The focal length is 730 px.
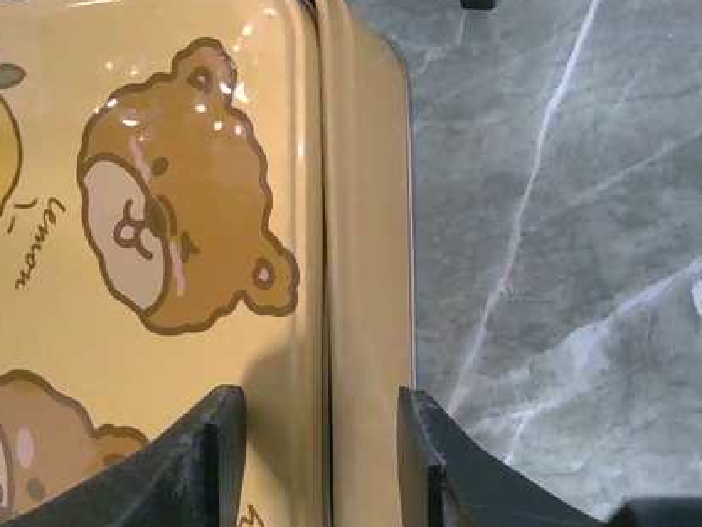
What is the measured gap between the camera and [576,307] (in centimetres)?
19.1

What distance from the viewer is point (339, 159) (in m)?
0.15

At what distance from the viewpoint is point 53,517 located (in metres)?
0.08

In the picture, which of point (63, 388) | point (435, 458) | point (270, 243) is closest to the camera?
point (435, 458)

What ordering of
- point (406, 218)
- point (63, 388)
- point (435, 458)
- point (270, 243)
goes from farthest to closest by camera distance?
1. point (406, 218)
2. point (63, 388)
3. point (270, 243)
4. point (435, 458)

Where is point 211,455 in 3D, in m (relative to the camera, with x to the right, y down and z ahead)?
(-0.023, 0.032, 0.121)

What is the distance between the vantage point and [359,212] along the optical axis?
0.523 feet

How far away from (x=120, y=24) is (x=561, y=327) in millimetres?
130

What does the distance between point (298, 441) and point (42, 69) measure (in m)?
0.10

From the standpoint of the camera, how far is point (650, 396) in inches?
7.25

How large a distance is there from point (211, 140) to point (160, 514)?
88 millimetres

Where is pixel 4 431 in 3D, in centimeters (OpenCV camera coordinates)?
(-8.6, 4.2, 17.9)

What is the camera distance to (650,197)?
18.5 cm

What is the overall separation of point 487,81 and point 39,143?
11.5 cm

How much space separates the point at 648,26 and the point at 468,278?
7.8 cm

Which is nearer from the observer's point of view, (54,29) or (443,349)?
(54,29)

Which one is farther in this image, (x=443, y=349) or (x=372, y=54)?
(x=443, y=349)

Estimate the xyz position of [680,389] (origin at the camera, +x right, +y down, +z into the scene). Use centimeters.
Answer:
(8.3, 3.2, 18.2)

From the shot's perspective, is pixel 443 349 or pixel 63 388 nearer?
pixel 63 388

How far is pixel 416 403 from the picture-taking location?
0.434 feet

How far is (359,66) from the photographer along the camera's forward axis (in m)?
0.16

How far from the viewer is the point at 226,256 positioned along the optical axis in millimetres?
153

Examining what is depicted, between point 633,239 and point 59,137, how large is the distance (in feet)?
0.47
